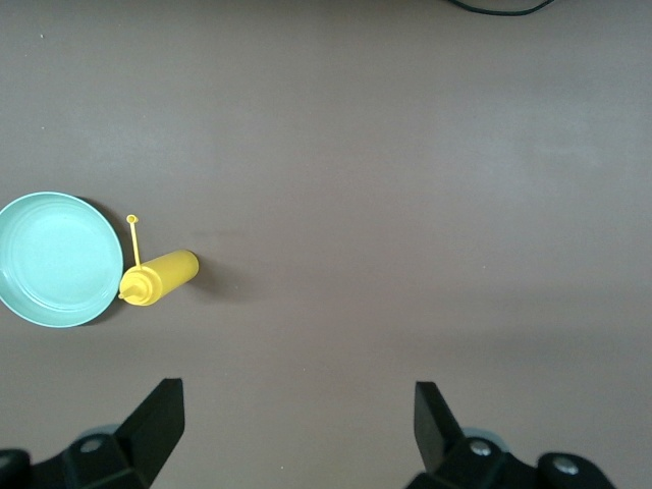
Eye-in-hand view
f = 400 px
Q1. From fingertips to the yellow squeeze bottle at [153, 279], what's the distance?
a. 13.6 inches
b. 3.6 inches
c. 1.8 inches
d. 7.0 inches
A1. a. 13.6 inches

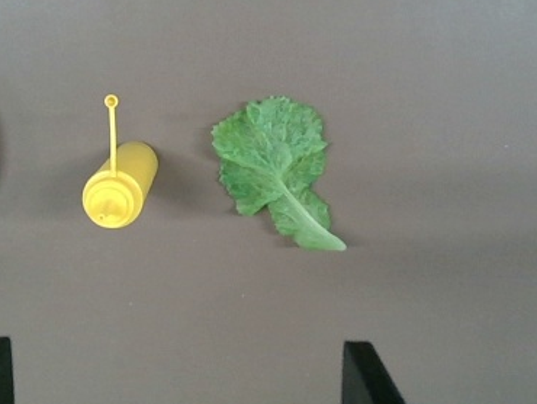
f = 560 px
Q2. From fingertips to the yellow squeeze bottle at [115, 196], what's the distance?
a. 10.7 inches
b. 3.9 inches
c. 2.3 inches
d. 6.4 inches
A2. a. 10.7 inches

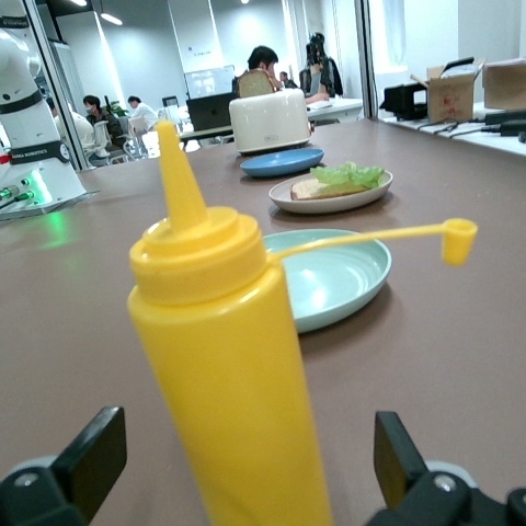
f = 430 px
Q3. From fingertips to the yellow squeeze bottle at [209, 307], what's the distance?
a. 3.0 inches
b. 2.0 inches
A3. a. 3.0 inches

